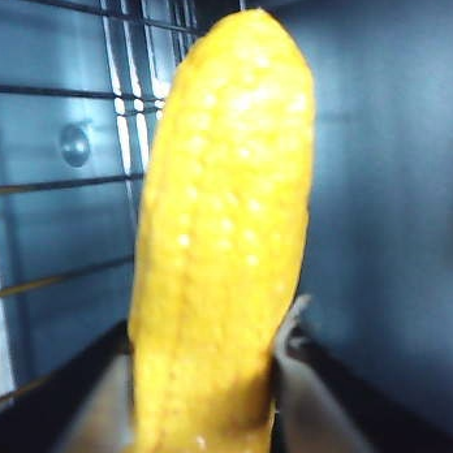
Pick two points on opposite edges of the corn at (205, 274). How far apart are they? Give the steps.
Real size ≈ 3.3 cm
Edges: (136, 267), (297, 285)
Size in the image = √((297 - 136)² + (285 - 267)²) = 162 px
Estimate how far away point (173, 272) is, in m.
0.110
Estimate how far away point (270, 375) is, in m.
0.120
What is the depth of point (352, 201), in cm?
30.7
